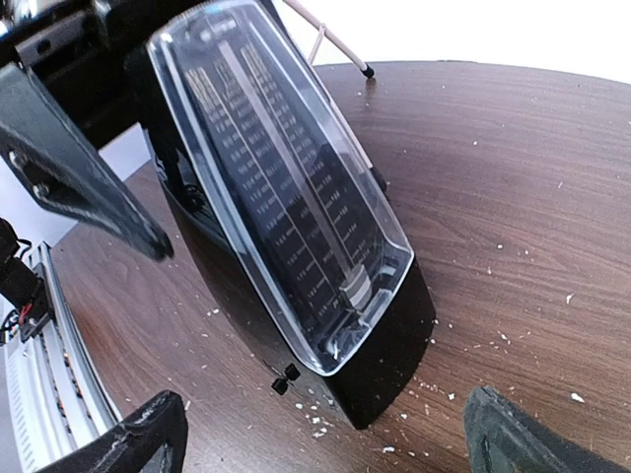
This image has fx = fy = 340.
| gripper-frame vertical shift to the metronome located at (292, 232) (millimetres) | up: 38 |
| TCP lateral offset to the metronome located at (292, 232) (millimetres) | left: 12 |
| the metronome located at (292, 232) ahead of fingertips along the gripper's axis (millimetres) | 53 |
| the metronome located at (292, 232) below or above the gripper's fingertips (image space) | above |
